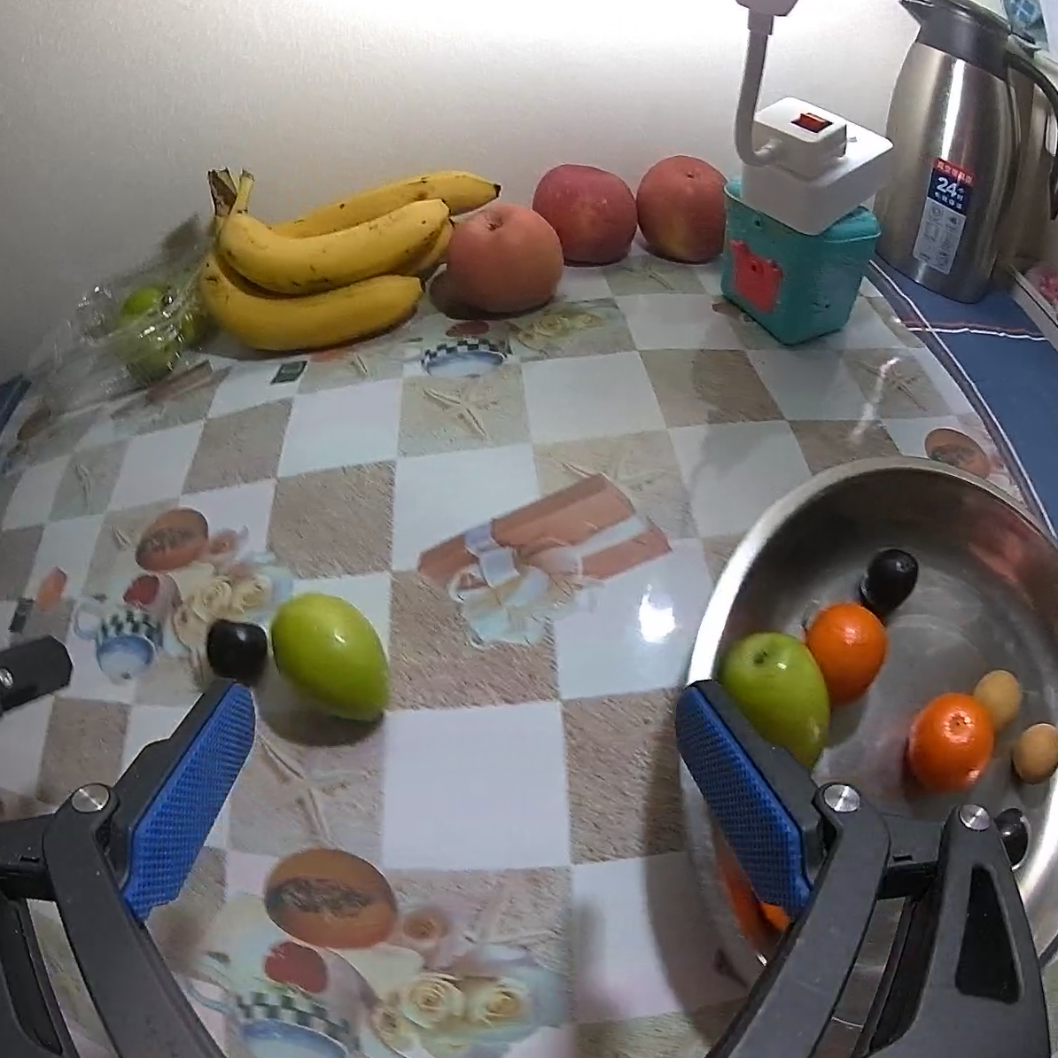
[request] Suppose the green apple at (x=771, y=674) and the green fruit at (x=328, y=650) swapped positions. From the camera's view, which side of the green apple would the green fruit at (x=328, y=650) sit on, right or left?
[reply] right
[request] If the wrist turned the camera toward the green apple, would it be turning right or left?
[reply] right
